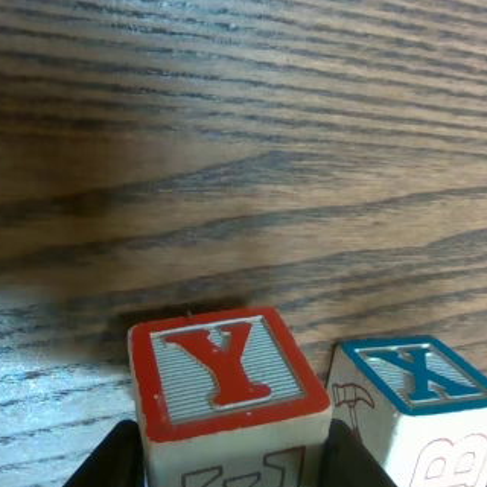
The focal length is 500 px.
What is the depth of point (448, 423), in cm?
10.3
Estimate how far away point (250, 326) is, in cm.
9.8
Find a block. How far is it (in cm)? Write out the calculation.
Location: (232, 396)
Edge pixels: (143, 439), (331, 410)
Size in pixels = sqrt((331 - 143)^2 + (439 - 410)^2) = 190 px
True size: about 3.1 cm
Distance from the camera = focal length * true size / size in pixels = 500 * 3.1 / 190 = 8.2 cm
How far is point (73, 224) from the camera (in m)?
0.095
